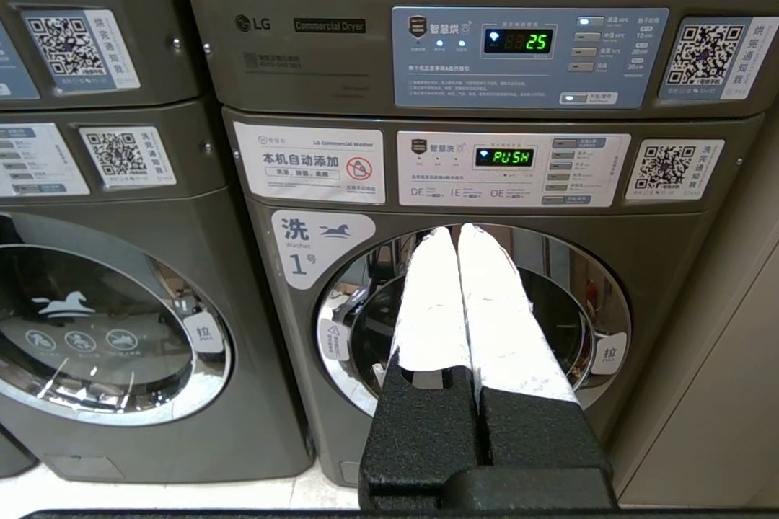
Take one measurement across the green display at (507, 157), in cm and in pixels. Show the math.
True span ≈ 7.0 cm
Endpoints: (475, 157), (533, 157)
Span in pixels = 533 - 475 = 58 px
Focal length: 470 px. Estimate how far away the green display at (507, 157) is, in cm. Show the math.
Depth = focal length · true span / span in pixels = 470 · 7.0 / 58 = 56.7 cm
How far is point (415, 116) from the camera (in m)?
0.54
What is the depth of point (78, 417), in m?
0.96
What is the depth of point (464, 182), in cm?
59.0
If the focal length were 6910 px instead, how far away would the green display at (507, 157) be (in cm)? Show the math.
Depth = focal length · true span / span in pixels = 6910 · 7.0 / 58 = 834.0 cm
